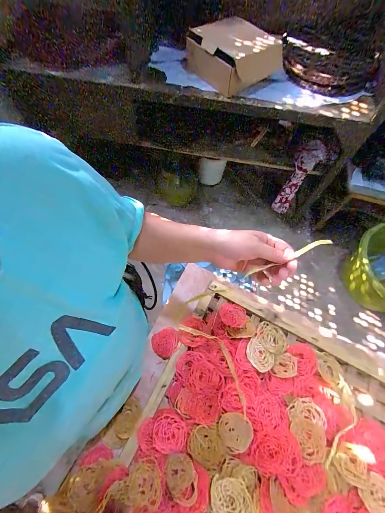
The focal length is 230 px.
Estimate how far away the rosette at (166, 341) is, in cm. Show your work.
Edge pixels: (165, 327), (165, 360)
Physical size ≈ 7.1 cm
Apparent size = 360 - 327 = 33 px
Depth = focal length × physical size / apparent size = 230 × 7.1 / 33 = 49.5 cm
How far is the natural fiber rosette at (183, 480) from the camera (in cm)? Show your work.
Edge pixels: (181, 452), (181, 506)
Physical size ≈ 9.3 cm
Apparent size = 506 - 452 = 54 px
Depth = focal length × physical size / apparent size = 230 × 9.3 / 54 = 39.6 cm
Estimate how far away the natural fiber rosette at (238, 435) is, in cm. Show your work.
Edge pixels: (235, 412), (235, 454)
Physical size ≈ 7.6 cm
Apparent size = 454 - 412 = 42 px
Depth = focal length × physical size / apparent size = 230 × 7.6 / 42 = 41.6 cm
